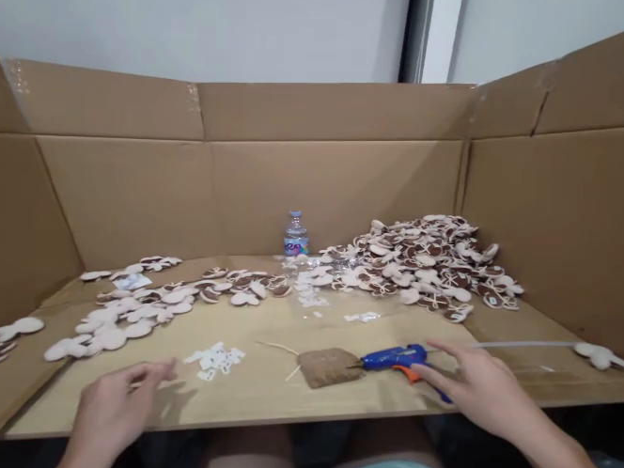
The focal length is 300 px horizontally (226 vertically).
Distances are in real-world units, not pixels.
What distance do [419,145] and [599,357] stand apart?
704mm

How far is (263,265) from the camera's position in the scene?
803mm

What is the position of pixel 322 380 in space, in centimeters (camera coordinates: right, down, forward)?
(1.4, 26.9, 40.6)

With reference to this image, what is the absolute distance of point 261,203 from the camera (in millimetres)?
871

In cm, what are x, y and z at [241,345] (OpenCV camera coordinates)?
(-11.9, 24.9, 49.3)

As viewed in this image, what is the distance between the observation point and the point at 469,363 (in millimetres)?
299

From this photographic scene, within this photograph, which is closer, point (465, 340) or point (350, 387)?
point (350, 387)

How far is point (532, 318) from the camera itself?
57.2 centimetres

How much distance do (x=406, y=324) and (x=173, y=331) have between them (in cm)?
42.9

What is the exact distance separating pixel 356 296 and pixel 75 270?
27.17 inches

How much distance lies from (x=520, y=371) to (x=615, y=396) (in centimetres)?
11.2

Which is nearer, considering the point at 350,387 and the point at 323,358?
the point at 350,387

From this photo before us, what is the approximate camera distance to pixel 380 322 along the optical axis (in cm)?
55.9

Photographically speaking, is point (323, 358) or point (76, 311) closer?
point (323, 358)

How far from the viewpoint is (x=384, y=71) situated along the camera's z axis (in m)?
0.911

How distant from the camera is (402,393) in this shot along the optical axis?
1.294 feet

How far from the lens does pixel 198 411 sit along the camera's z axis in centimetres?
36.9

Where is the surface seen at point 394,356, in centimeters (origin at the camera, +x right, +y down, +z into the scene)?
(11.9, 23.7, 43.0)

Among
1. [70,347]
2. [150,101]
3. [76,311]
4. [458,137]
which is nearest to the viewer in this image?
[70,347]

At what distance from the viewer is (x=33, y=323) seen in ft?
1.727

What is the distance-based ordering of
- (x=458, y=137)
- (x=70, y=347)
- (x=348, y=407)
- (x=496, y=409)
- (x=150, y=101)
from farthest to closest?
(x=458, y=137) > (x=150, y=101) > (x=70, y=347) > (x=348, y=407) > (x=496, y=409)

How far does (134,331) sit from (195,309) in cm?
11.7

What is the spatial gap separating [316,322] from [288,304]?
0.086 metres
